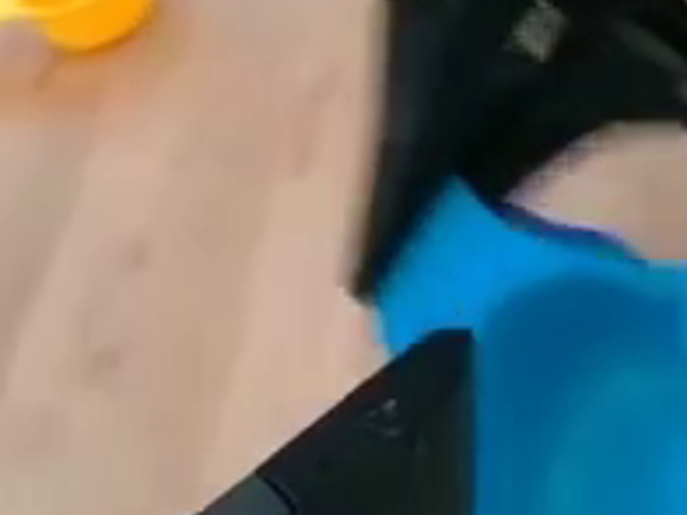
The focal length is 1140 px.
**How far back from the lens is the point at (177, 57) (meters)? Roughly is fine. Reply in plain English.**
Roughly 0.55 m.

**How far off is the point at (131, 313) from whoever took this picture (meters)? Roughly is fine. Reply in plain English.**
Around 0.46 m.

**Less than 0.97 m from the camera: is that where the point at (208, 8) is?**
yes

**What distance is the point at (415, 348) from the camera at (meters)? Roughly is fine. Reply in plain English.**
The point at (415, 348) sits about 0.10 m away.

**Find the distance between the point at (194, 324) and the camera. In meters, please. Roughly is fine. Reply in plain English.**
It's roughly 0.45 m from the lens.

